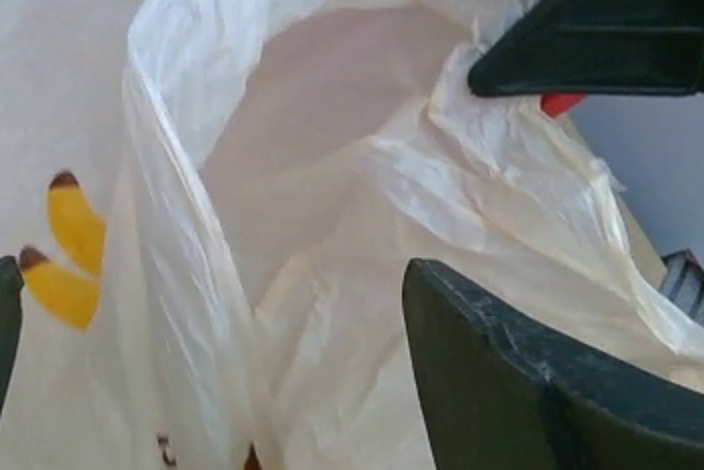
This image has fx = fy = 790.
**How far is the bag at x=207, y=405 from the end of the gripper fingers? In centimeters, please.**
2.7

